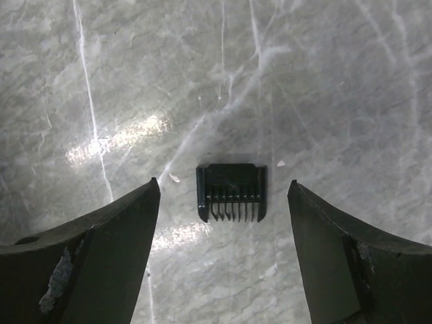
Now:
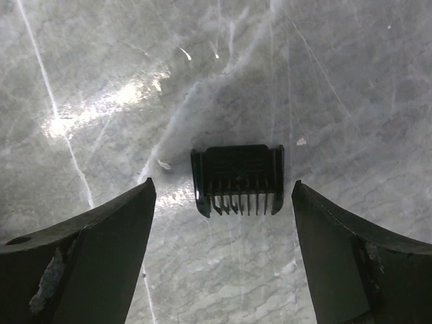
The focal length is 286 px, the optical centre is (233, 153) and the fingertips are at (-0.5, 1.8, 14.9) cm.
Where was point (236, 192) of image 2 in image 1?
[229, 200]
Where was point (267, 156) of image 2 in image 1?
[254, 172]
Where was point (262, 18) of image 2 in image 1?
[253, 73]
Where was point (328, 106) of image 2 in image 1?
[301, 137]
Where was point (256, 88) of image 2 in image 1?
[248, 121]
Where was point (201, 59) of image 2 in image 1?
[208, 99]
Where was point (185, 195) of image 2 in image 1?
[189, 203]
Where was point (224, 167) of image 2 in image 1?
[221, 180]
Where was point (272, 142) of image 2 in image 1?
[258, 162]
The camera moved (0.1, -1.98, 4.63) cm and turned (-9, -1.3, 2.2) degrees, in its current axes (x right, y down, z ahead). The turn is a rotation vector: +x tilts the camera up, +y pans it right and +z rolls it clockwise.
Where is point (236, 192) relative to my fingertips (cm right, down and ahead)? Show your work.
In image 1: (229, 200)
Lens distortion: small
Without the rotation = (229, 200) rotated by (9, 1.3, -2.2) degrees = (236, 155)
Parallax in y = 155 - 192 = -37 px
Pixels from centre = 155 - 153 = 2 px
Depth = (focal length * move down - pixels from centre * move ahead) / parallax = (286 * (-1.98) - 2 * 4.63) / (-37) = (-566.28 - 9.26) / (-37) = -575.54 / (-37) = 15.6 cm
Right of the camera = (x - centre x) * depth / focal length = (236 - 233) * 15.6 / 286 = 0.2 cm
Down from the camera = (y - centre y) * depth / focal length = (192 - 153) * 15.6 / 286 = 2.1 cm
From the fingertips = (right, down, depth) - fingertips = (0.2, 2.1, 15.6) - (-0.5, 1.8, 14.9) = (0.7, 0.3, 0.7) cm
Would closing now pinch that exact spot? yes
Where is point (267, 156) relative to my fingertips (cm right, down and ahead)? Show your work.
In image 1: (254, 172)
Lens distortion: small
Without the rotation = (254, 172) rotated by (9, 1.3, -2.2) degrees = (260, 126)
Parallax in y = 126 - 156 = -30 px
Pixels from centre = 126 - 153 = -27 px
Depth = (focal length * move down - pixels from centre * move ahead) / parallax = (286 * (-1.98) - (-27) * 4.63) / (-30) = (-566.28 - (-125.01)) / (-30) = -441.27 / (-30) = 14.7 cm
Right of the camera = (x - centre x) * depth / focal length = (267 - 233) * 14.7 / 286 = 1.7 cm
Down from the camera = (y - centre y) * depth / focal length = (156 - 153) * 14.7 / 286 = 0.2 cm
From the fingertips = (right, down, depth) - fingertips = (1.7, 0.2, 14.7) - (-0.5, 1.8, 14.9) = (2.2, -1.6, -0.2) cm
Would closing now pinch that exact spot? maybe
